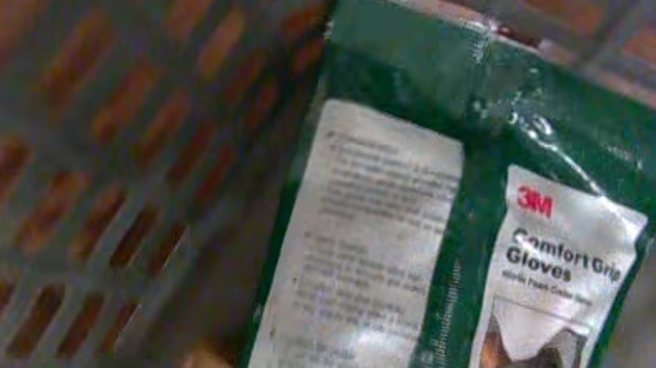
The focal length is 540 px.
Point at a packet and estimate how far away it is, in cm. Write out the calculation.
Position in the image: (492, 182)
Edges: (270, 248), (605, 342)
Span in the image = √((605 − 270)² + (342 − 248)²) = 348 px
Physical span ≈ 12.7 cm
Distance from the camera = focal length × physical span ÷ span in the image = 540 × 12.7 ÷ 348 = 19.7 cm
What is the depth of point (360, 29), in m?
0.18
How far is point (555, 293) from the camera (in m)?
0.19
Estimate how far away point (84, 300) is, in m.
0.19
